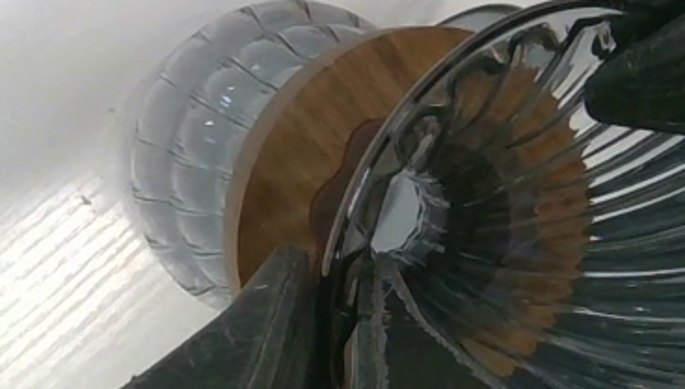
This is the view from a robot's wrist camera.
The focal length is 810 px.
Prompt: Could you figure out which of the surface at (510,237) and the surface at (82,179) is farther away?
(1) the surface at (82,179)
(2) the surface at (510,237)
Response: 1

Prompt: distance from camera to the surface at (241,0)?
(1) 6.4 inches
(2) 31.9 inches
(3) 18.6 inches
(4) 10.9 inches
Response: 4

Prompt: Is the surface at (162,330) in excess of 6 inches from the lens?
(1) Yes
(2) No
Response: 1

Prompt: Give me the depth of the surface at (26,196).
(1) 10.2 inches
(2) 5.4 inches
Response: 1

Prompt: I want to know how far the surface at (26,196) is from the surface at (241,0).
(1) 6.4 inches
(2) 2.2 inches
(3) 3.7 inches
(4) 1.3 inches
Response: 3

Prompt: Based on this photo, what's the distance between the surface at (607,164) and the surface at (510,237)?
(1) 1.1 inches
(2) 0.5 inches
Response: 1

Prompt: Give me the depth of the surface at (607,164).
(1) 10.3 inches
(2) 7.3 inches
Response: 2

